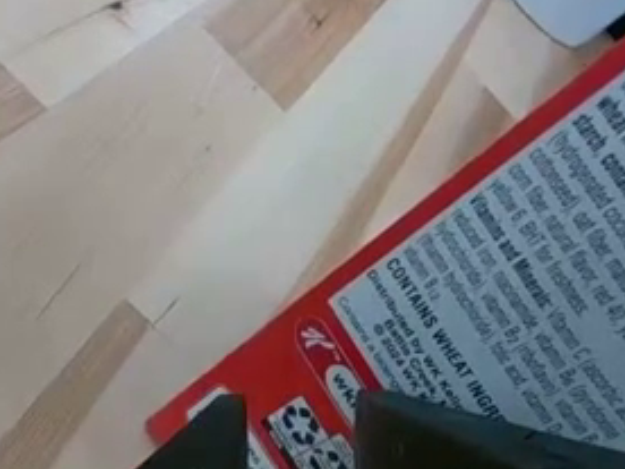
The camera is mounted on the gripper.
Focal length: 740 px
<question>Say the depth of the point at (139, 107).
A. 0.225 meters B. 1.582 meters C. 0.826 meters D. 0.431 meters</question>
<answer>A</answer>
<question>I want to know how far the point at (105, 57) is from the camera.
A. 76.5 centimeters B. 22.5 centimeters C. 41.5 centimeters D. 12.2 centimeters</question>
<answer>B</answer>
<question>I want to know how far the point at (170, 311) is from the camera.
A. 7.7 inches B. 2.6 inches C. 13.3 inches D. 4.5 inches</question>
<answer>A</answer>
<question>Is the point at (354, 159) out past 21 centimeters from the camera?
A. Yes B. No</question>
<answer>A</answer>
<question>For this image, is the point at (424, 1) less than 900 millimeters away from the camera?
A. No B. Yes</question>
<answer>B</answer>
